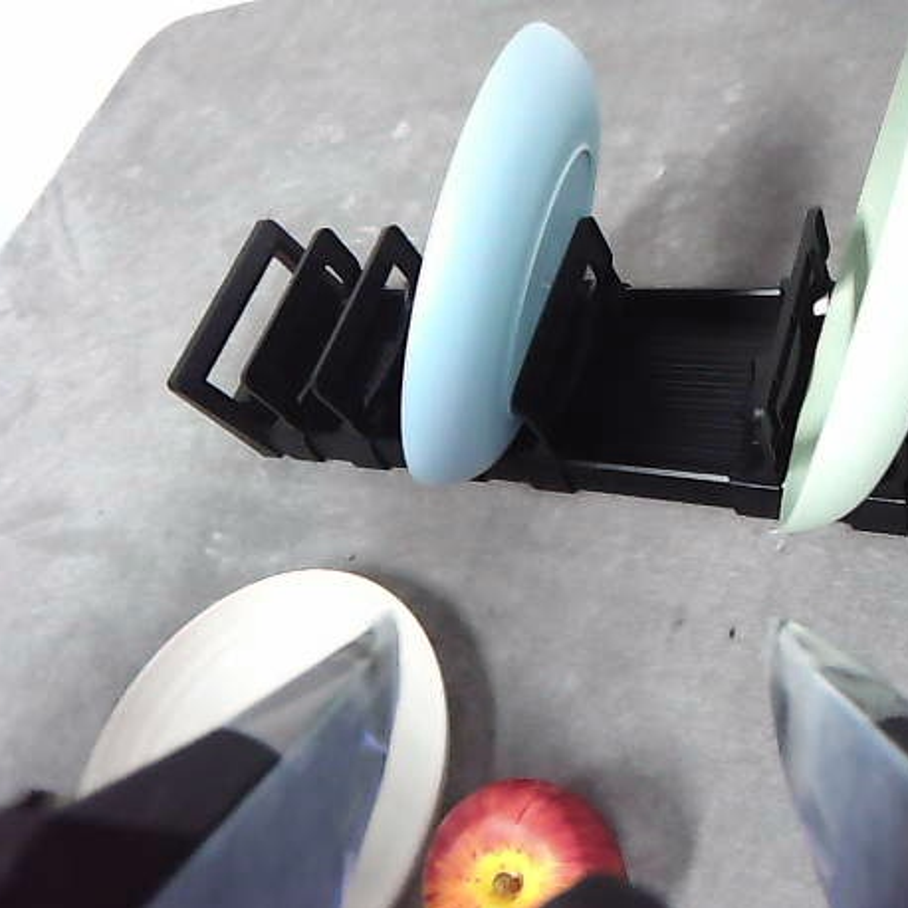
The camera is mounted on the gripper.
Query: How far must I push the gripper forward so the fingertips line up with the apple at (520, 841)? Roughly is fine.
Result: Close to 129 millimeters.
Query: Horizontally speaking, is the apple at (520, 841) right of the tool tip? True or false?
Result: False
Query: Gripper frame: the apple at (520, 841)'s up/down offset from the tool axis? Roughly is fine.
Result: Jog 160 millimeters down.
